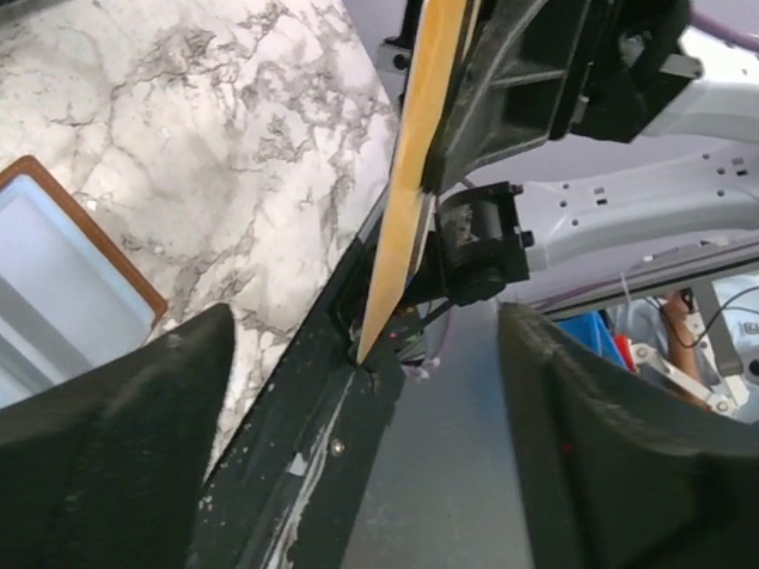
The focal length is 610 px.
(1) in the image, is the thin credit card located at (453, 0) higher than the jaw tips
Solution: Yes.
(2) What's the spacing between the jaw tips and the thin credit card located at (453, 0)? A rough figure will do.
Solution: 8 cm, roughly.
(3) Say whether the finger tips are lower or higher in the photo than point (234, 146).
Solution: The finger tips are lower in the photo.
